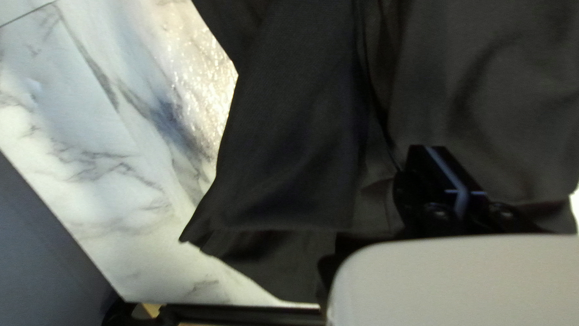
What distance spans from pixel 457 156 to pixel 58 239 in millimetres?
409

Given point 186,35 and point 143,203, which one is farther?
point 143,203

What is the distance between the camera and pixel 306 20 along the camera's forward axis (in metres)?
0.15

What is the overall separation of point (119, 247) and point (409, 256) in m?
0.35

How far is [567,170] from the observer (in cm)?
15.8

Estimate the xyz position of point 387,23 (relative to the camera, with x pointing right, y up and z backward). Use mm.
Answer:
(48, 74, -163)

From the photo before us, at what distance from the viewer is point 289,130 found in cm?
17.4

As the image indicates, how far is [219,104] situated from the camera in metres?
0.22

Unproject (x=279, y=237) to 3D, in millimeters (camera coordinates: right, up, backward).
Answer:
(-8, -45, -219)

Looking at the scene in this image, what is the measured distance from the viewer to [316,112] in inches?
6.85

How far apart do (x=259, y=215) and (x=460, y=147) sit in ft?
0.38

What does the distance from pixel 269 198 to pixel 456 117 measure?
109 millimetres

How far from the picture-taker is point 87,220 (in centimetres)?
33.6

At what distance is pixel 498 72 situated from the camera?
0.15m

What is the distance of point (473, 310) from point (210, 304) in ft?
1.15

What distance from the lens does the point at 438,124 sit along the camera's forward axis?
0.559 feet

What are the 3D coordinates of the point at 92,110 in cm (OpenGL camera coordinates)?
(-15.4, 4.7, -25.2)

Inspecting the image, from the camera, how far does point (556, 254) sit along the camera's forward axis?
0.07 meters

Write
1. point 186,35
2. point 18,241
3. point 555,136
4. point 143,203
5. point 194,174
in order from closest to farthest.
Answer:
point 555,136
point 186,35
point 194,174
point 143,203
point 18,241

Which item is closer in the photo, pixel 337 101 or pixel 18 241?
pixel 337 101

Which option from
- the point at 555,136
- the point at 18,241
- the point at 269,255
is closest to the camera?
the point at 555,136

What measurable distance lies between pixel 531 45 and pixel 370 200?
10.9cm

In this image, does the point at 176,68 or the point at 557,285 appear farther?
the point at 176,68
